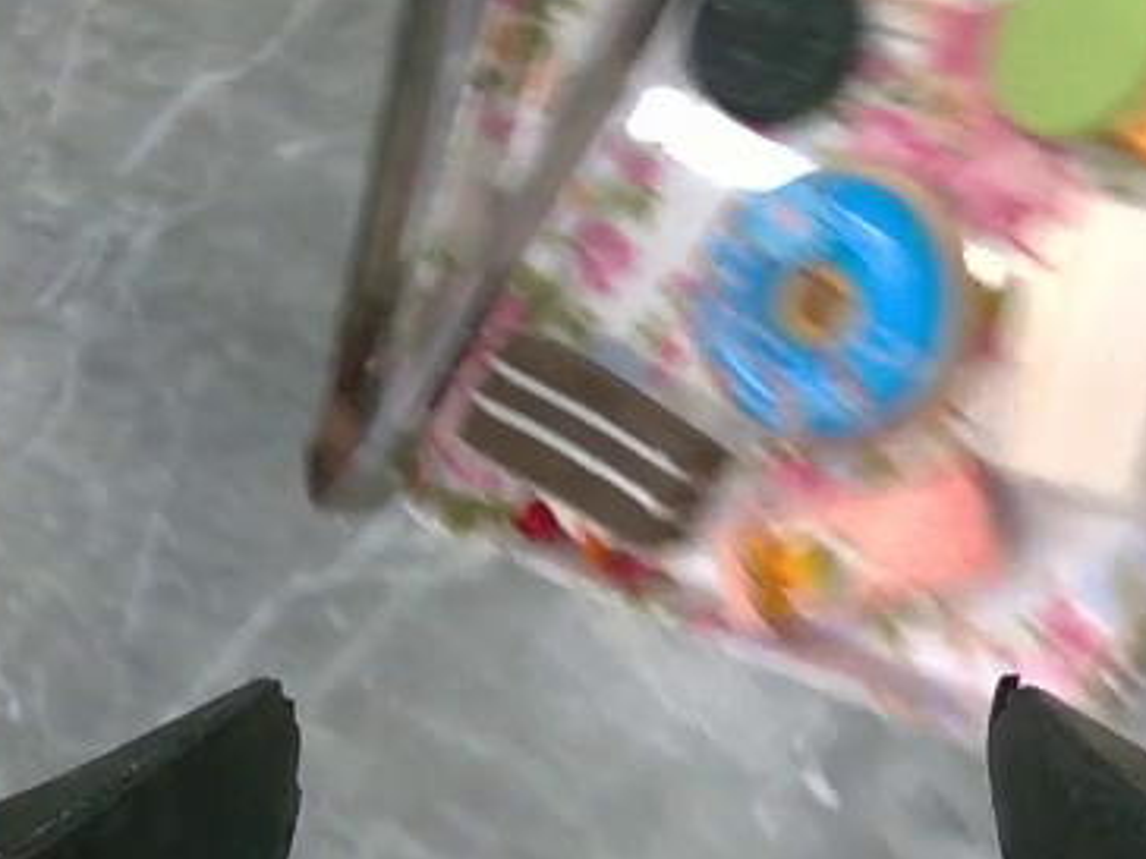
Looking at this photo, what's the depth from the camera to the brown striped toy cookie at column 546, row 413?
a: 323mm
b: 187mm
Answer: a
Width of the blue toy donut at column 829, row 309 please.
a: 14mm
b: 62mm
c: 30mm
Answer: b
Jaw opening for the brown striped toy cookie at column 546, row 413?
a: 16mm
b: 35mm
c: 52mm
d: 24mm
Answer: b
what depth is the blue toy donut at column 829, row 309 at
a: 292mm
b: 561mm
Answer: a
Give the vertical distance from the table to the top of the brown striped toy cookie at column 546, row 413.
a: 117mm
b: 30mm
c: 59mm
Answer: b
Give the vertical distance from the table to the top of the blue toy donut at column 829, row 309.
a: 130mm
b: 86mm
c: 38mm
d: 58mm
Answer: c
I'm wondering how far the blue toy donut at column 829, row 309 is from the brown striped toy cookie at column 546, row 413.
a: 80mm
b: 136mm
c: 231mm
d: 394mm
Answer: a
